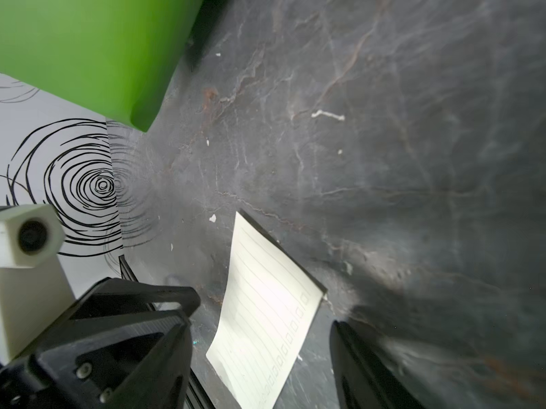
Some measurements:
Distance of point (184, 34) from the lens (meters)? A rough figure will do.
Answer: Point (184, 34) sits about 0.12 meters away.
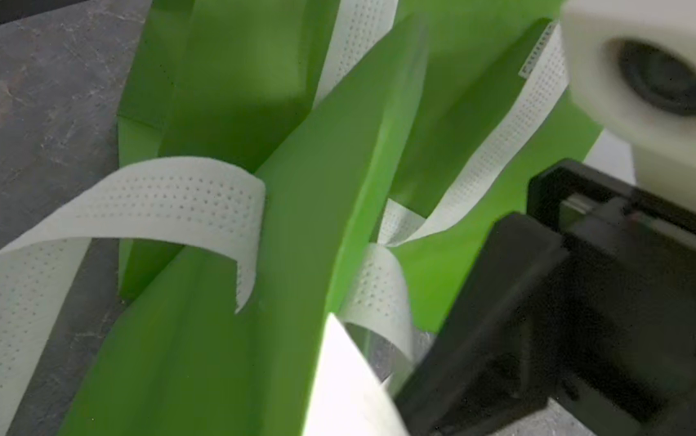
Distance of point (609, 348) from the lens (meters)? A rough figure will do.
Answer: Point (609, 348) sits about 0.17 meters away.
